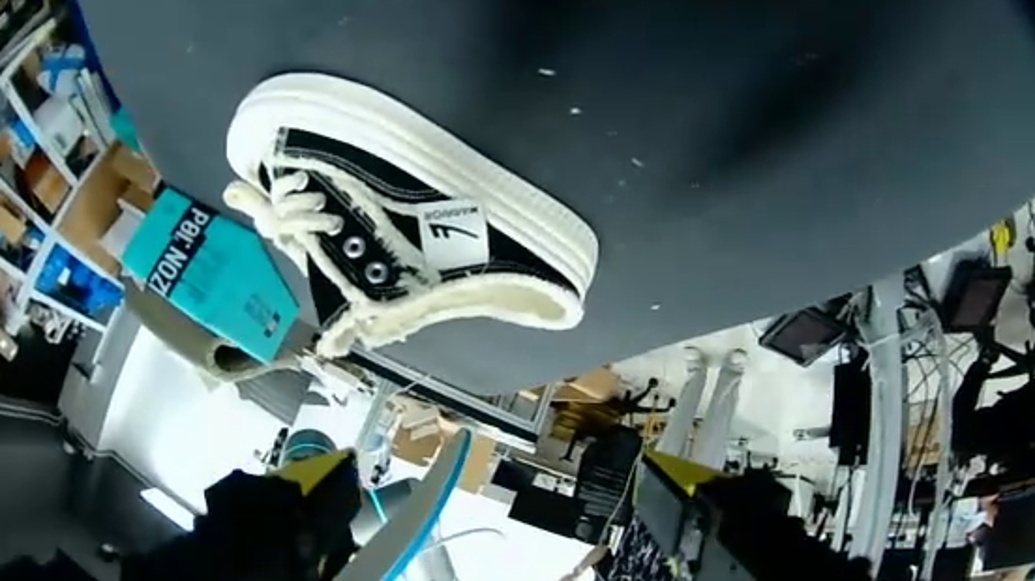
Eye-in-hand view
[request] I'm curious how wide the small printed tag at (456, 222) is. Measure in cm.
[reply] 3.4cm
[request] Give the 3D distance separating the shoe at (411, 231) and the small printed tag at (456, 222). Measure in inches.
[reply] 0.9in
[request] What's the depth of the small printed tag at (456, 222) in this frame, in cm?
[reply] 19.6cm
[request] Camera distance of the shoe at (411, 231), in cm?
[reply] 19.6cm
